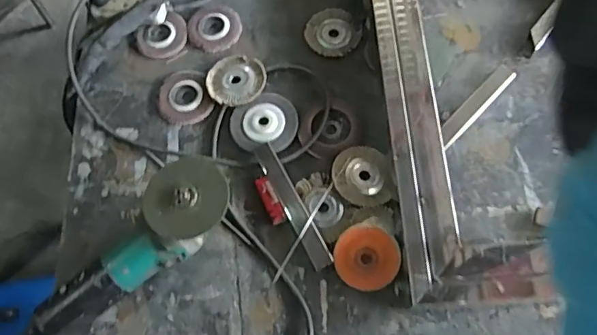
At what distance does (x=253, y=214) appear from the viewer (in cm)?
68.7

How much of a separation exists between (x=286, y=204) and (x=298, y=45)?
0.850ft

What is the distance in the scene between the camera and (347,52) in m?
0.771

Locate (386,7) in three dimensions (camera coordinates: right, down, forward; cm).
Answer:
(12.7, -23.3, 73.8)

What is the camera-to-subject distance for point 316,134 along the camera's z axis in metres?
0.713

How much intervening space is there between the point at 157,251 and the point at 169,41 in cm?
35.1

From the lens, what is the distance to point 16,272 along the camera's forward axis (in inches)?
53.01

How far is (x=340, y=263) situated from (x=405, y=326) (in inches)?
4.34

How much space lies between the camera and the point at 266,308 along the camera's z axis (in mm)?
642

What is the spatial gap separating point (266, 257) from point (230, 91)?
0.250m

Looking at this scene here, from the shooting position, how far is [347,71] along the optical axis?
75.8cm

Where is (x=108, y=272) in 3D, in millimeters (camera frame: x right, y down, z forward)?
(-229, 126, 612)

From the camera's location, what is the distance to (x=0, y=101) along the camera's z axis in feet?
4.946

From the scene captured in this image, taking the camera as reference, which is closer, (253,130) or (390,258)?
(390,258)

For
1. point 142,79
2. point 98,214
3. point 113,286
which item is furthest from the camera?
point 142,79

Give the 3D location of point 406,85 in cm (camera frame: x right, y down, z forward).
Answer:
(14.5, -11.0, 68.0)

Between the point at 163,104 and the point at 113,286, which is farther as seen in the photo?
the point at 163,104

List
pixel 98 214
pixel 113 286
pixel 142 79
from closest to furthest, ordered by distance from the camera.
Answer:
1. pixel 113 286
2. pixel 98 214
3. pixel 142 79

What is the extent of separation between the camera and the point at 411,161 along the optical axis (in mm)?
650

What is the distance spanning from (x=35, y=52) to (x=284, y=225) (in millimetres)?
1226

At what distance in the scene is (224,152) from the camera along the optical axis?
0.727 meters

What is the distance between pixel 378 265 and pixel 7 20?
1.418 meters

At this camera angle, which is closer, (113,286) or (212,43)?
(113,286)
